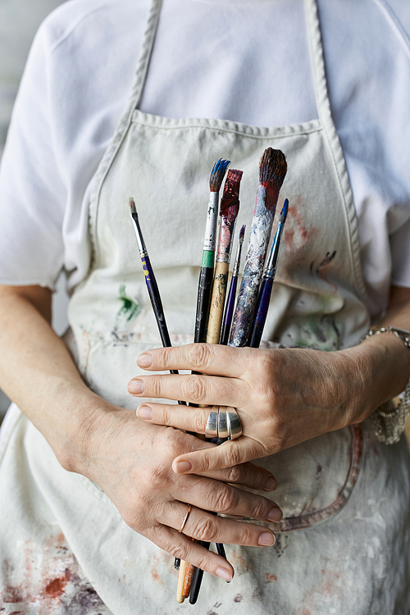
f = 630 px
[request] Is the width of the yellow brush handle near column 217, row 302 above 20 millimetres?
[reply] nope
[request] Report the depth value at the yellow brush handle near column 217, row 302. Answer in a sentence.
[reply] The distance between the lens and the yellow brush handle near column 217, row 302 is 442 millimetres.
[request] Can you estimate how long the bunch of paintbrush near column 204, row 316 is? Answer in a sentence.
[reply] Physically, the bunch of paintbrush near column 204, row 316 is about 313 millimetres in length.
